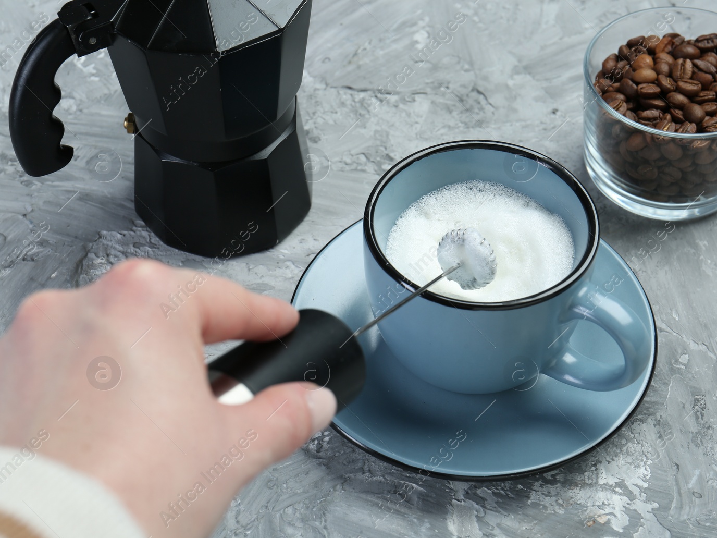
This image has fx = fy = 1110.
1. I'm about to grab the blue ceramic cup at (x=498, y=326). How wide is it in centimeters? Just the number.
9.2
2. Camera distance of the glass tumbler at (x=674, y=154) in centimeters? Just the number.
48.8
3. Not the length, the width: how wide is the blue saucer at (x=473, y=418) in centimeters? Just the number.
13.3
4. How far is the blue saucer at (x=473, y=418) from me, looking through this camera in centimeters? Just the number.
41.9
